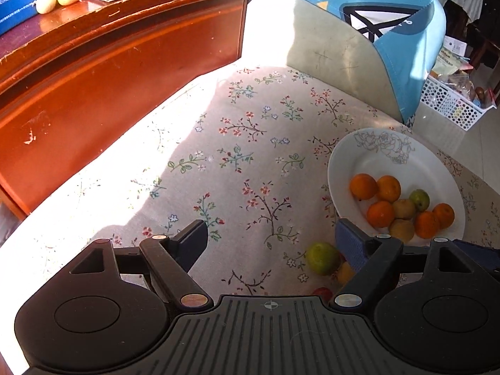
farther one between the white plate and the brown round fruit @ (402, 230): The white plate
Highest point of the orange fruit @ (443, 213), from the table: 32 millimetres
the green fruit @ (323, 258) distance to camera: 217 millimetres
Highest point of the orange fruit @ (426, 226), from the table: 32 millimetres
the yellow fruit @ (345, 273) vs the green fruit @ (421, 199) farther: The green fruit
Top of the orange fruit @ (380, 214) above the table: 32 millimetres
